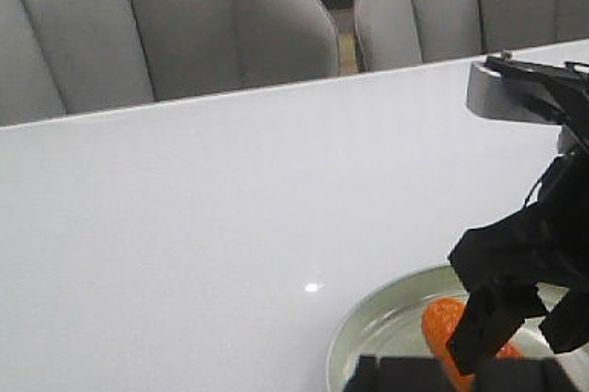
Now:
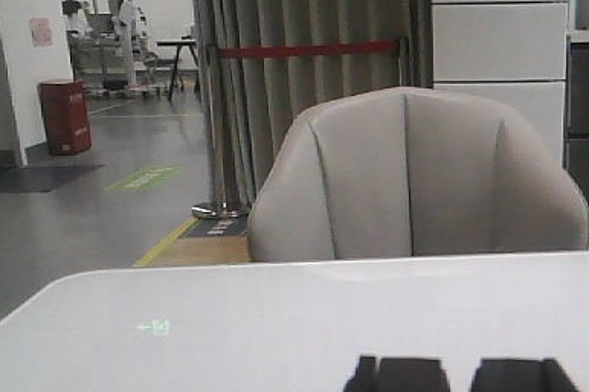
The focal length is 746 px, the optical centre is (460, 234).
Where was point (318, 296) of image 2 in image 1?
[50, 160]
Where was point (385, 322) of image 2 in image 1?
[133, 182]
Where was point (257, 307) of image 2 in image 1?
out of view
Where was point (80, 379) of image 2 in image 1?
out of view
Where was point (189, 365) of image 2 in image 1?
out of view
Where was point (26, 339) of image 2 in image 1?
out of view
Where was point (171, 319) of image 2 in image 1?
out of view
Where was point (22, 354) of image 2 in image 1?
out of view
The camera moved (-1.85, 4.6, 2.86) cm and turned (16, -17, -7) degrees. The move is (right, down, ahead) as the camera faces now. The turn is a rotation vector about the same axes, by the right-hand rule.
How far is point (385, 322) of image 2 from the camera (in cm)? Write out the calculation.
Match in image 1: (133, 182)
Lens distortion: small
Corrected for the turn = (133, 182) rotated by (-16, 17, 7) degrees = (367, 365)
Shift in y = 365 - 322 = 43 px
Pixels from centre = 365 - 234 = 131 px
Depth = (focal length × move down - pixels from centre × move ahead) / shift = (746 × 4.6 - 131 × 2.86) / 43 = (3431.6 - 374.66) / 43 = 3056.94 / 43 = 71.1 cm
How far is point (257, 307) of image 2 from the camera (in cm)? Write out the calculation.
Match in image 1: out of view, so can't triangulate
Depth ≈ 74.0 cm
